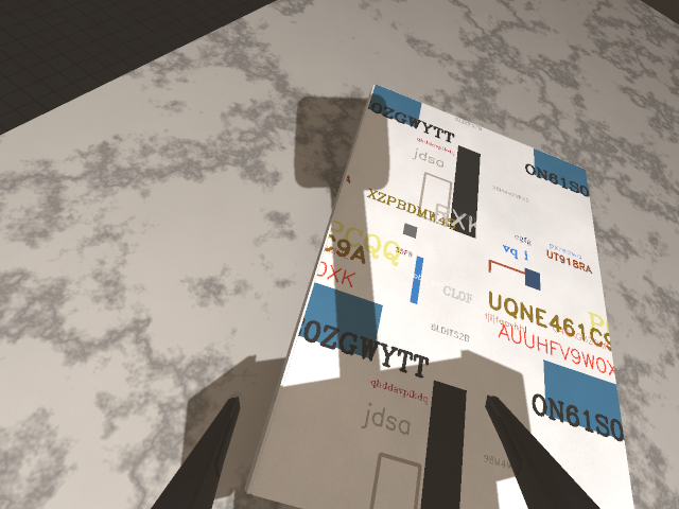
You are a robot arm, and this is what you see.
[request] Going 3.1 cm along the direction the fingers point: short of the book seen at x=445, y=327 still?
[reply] Yes
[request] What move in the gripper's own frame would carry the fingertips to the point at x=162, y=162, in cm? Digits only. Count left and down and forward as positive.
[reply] (10.9, -7.0, 10.8)
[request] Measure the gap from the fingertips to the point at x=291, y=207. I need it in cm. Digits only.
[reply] 12.1
